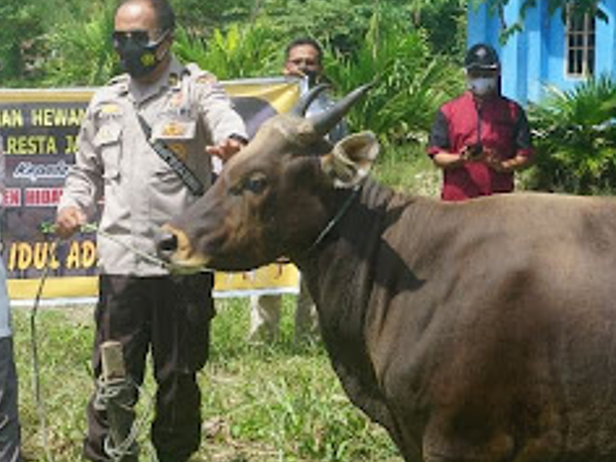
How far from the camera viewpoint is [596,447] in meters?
4.05

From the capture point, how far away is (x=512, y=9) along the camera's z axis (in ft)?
85.9

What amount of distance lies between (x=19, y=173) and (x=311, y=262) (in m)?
4.20

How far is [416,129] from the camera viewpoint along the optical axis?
15089 mm

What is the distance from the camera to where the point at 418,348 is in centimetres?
418

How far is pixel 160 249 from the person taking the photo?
14.5 ft

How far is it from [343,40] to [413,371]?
22.4 m

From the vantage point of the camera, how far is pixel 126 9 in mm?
5350

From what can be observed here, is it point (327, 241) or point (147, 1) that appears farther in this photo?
point (147, 1)

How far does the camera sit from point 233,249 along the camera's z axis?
4.35m

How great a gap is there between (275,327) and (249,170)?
422cm

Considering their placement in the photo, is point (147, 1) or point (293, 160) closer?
point (293, 160)

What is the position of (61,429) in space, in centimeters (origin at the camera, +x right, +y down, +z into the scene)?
(-123, 99, 663)

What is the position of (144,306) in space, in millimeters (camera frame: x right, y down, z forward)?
(-664, 308, 5456)

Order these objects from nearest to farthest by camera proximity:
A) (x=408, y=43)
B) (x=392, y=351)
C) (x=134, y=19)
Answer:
(x=392, y=351) < (x=134, y=19) < (x=408, y=43)

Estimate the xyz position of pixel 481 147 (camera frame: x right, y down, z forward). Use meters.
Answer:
(0.97, -0.47, 7.76)

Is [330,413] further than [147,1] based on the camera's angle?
Yes

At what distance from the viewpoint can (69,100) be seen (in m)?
8.29

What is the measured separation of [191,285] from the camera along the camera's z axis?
18.1 ft

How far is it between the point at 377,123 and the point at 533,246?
10.4m

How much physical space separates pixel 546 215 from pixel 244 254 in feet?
3.11

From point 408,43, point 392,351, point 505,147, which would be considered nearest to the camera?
point 392,351

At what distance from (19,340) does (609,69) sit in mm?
18201
